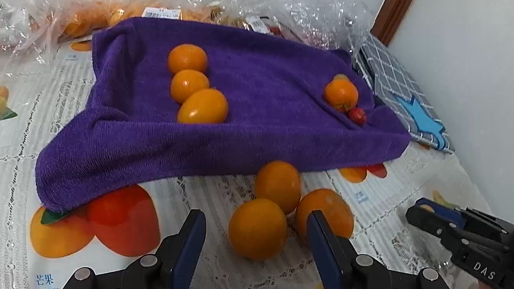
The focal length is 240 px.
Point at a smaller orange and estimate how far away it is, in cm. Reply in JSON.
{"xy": [186, 56], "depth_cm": 20.6}
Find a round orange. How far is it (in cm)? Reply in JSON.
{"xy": [257, 227], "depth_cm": 11.9}
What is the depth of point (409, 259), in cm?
16.5
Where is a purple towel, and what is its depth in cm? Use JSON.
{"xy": [127, 139], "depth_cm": 11.6}
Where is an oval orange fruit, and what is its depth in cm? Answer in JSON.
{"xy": [327, 201], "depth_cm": 14.1}
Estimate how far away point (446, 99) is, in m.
0.496
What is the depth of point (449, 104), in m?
0.490
